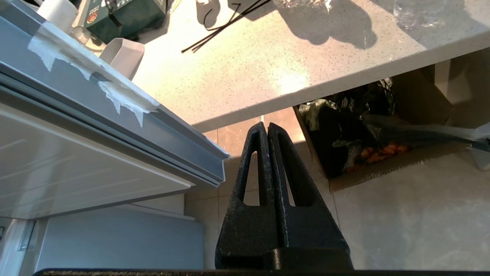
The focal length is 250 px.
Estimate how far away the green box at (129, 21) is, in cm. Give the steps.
Real size ≈ 20.9 cm
Endpoints: (84, 21), (158, 21)
Apparent size = 158 - 84 = 74 px
Depth = focal length * real size / apparent size = 250 * 20.9 / 74 = 70.6 cm
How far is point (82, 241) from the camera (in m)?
0.726
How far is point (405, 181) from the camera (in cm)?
101.9
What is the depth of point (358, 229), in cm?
103.6
